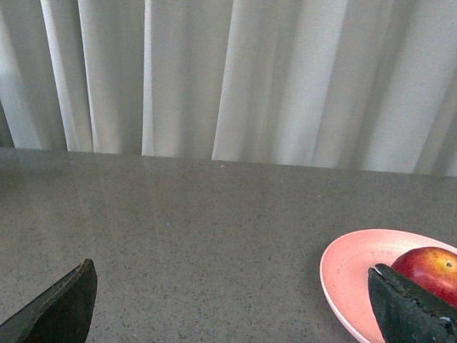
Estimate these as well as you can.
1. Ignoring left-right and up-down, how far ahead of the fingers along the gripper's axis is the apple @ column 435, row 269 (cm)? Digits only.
18.6
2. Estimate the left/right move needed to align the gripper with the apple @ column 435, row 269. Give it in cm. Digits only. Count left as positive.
-23.5
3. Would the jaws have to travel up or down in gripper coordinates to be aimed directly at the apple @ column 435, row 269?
down
